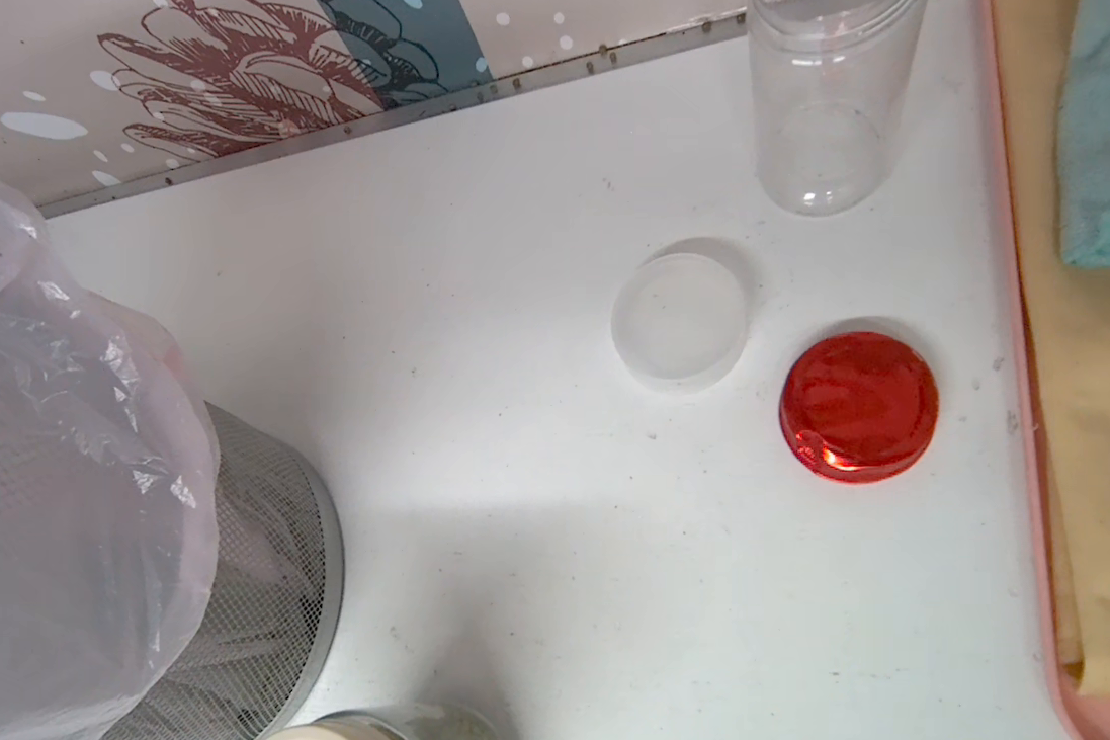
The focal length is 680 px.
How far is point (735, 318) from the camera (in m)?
0.341
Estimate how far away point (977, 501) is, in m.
0.287
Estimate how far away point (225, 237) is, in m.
0.503
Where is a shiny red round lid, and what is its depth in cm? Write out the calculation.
Location: (862, 407)
Edges: (839, 482), (879, 333)
Size in pixels = √((879 − 839)² + (482 − 333)²) = 154 px
Real size ≈ 6.5 cm
Distance = focal length × real size ÷ size in pixels = 680 × 6.5 ÷ 154 = 28.7 cm
